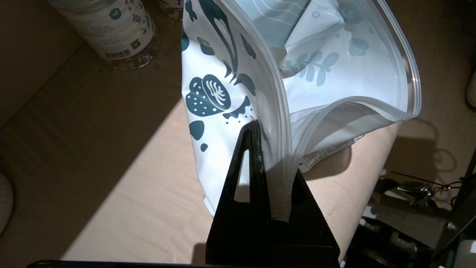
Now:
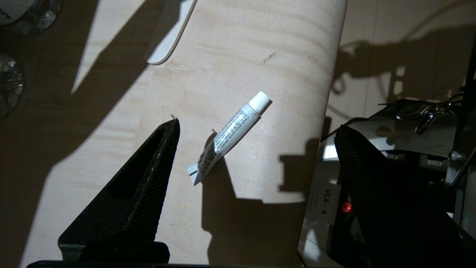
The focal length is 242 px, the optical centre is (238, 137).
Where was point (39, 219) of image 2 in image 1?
[140, 161]
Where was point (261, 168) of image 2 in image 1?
[347, 177]
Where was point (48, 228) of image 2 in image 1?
[148, 170]
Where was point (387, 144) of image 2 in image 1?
[371, 213]
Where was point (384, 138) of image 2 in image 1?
[369, 207]
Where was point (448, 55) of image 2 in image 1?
[427, 158]
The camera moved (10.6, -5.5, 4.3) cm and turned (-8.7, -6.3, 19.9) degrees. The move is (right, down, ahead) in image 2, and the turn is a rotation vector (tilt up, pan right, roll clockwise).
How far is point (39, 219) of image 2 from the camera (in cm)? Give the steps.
In image 1: (140, 161)
Lens distortion: small
Corrected for the turn = (140, 161) rotated by (8.7, 6.3, -19.9) degrees = (177, 151)
Parallax in x = 177 − 39 = 138 px
Pixels from centre = 177 − 238 = -61 px
Depth = (focal length × move right − pixels from centre × move ahead) / parallax = (242 × 10.6 − (-61) × 4.3) / 138 = (2565.2 − (-262.3)) / 138 = 2827.5 / 138 = 20.5 cm
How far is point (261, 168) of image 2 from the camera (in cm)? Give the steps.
In image 1: (347, 177)
Lens distortion: small
Corrected for the turn = (347, 177) rotated by (8.7, 6.3, -19.9) degrees = (381, 95)
Parallax in x = 381 − 261 = 120 px
Pixels from centre = 381 − 238 = 143 px
Depth = (focal length × move right − pixels from centre × move ahead) / parallax = (242 × 10.6 − 143 × 4.3) / 120 = (2565.2 − 614.9) / 120 = 1950.3 / 120 = 16.3 cm
